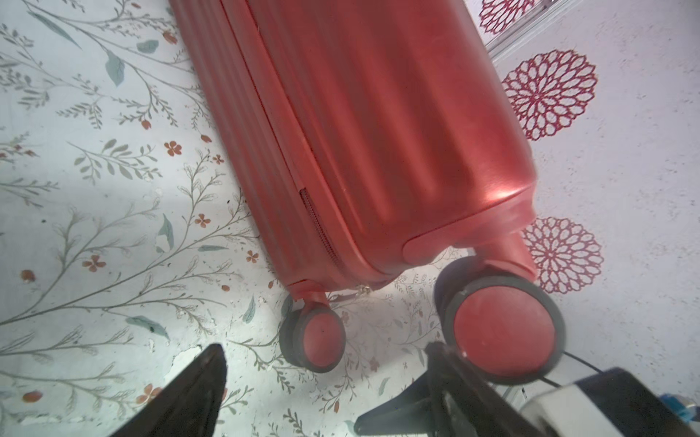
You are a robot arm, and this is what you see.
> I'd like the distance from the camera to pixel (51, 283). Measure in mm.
167 mm
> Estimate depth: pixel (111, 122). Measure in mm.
223 mm
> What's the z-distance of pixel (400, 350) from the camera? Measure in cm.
35.4 cm
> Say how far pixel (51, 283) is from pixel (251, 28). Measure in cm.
22.3 cm
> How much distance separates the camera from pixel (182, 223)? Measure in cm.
23.3 cm
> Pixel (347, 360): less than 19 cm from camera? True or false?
false
